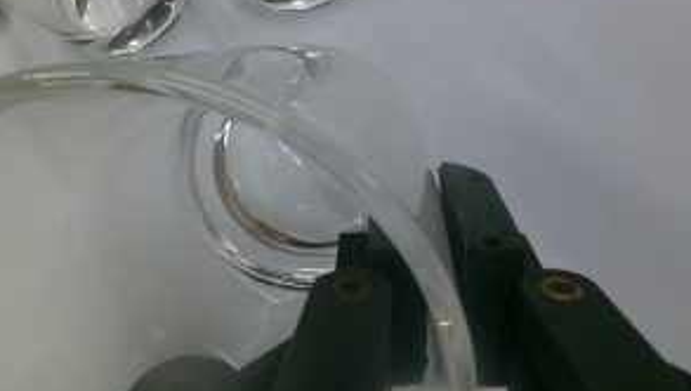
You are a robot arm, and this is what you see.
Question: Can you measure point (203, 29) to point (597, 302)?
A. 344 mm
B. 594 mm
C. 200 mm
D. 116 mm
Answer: C

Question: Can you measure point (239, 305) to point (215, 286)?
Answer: 10 mm

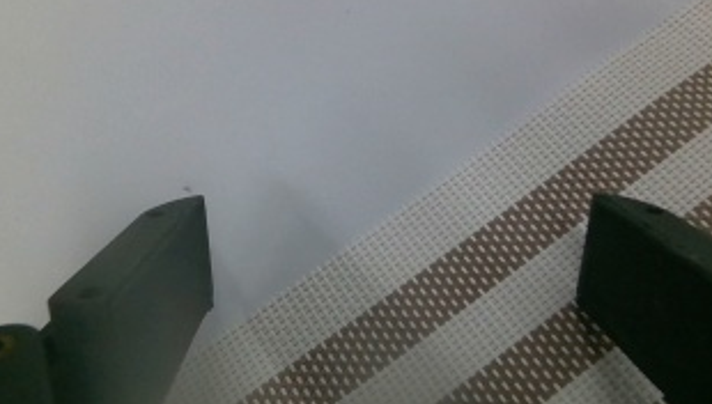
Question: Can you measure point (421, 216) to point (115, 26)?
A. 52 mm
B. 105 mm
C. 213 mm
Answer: B

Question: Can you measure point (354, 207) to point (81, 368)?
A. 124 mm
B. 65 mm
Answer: B

